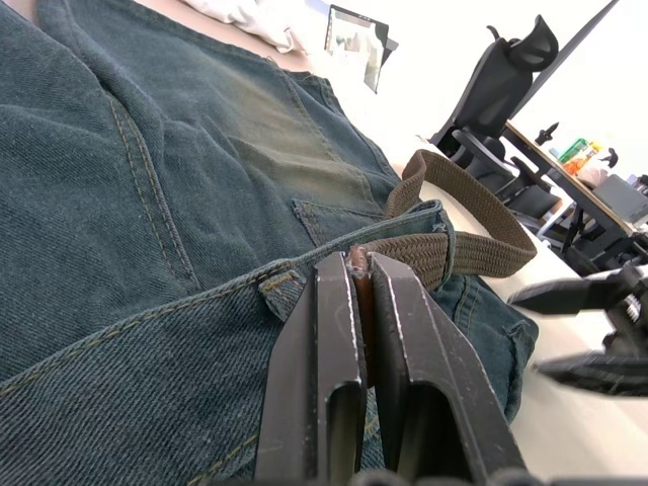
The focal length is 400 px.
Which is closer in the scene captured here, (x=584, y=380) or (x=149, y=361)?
(x=149, y=361)

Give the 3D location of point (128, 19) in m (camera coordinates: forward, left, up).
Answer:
(0.301, 0.149, 0.170)

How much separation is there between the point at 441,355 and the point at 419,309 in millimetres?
11

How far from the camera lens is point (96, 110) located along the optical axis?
183 mm

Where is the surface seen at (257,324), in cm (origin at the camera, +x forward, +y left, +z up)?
(12.6, 2.1, -2.5)

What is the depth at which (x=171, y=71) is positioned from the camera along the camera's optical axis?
275 millimetres

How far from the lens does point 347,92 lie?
536 millimetres

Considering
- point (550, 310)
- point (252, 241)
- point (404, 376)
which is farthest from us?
point (550, 310)

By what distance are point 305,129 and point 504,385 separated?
0.248 metres

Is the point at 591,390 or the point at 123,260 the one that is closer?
the point at 123,260

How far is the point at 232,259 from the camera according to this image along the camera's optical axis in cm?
17.0

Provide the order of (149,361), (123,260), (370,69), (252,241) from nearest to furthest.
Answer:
1. (149,361)
2. (123,260)
3. (252,241)
4. (370,69)

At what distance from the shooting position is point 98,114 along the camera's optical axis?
18.3 cm

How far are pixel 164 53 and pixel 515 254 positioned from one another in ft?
0.979

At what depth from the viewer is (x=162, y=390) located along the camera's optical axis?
0.108 metres

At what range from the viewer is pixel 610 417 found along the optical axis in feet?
0.932

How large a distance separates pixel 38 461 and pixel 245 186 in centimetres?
15.5

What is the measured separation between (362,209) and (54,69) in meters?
0.193

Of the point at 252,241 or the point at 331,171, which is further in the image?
the point at 331,171

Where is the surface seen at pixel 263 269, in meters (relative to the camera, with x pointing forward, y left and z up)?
(0.139, 0.021, -0.009)

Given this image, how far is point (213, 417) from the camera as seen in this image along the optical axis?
0.110m

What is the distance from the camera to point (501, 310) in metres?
0.256

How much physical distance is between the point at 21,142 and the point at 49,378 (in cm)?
10.5
